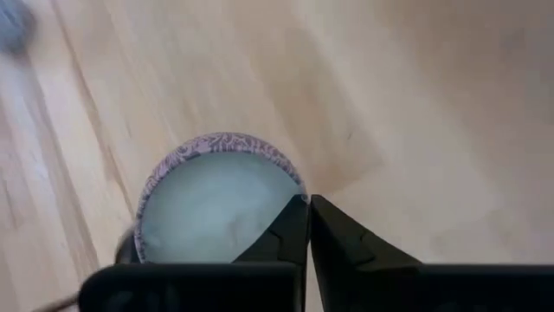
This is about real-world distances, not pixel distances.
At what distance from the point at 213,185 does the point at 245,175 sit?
12mm

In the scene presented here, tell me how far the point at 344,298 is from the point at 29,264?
1.006 feet

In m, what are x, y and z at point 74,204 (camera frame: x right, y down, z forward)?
(-0.176, 0.040, 0.241)

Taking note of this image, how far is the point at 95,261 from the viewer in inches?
9.06

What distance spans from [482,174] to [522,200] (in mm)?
24

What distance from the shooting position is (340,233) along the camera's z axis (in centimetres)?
7.2

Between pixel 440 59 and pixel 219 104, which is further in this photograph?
pixel 219 104

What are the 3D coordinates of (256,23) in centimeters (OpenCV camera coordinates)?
(-1.6, -10.2, 21.0)

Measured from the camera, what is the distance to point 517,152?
0.523ft

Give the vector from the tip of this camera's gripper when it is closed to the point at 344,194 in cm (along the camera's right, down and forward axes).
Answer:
(3.3, 0.5, 7.4)

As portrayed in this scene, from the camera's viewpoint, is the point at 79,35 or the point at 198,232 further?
the point at 79,35

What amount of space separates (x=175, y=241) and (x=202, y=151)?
33 millimetres

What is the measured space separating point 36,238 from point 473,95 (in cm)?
36.2

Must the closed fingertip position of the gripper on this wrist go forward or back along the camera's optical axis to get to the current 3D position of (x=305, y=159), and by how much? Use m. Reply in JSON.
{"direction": "forward", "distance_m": 0.082}

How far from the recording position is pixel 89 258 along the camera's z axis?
0.232 meters

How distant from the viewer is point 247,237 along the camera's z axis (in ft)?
0.334

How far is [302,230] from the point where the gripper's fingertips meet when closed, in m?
0.036

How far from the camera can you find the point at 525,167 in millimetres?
158

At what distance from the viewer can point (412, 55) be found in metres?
0.179

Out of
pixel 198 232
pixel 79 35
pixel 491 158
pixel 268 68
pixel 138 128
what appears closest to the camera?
pixel 198 232

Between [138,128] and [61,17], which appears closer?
[138,128]

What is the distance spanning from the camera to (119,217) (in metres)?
0.227

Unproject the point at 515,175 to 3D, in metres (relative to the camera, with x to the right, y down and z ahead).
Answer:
(0.136, 0.010, 0.159)

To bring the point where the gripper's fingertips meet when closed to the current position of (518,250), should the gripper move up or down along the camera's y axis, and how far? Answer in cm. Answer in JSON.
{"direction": "down", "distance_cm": 3.3}

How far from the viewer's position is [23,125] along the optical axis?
26.5 centimetres

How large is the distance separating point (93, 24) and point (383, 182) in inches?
11.19

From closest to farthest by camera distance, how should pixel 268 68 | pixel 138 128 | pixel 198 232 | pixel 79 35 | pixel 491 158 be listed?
1. pixel 198 232
2. pixel 491 158
3. pixel 268 68
4. pixel 138 128
5. pixel 79 35
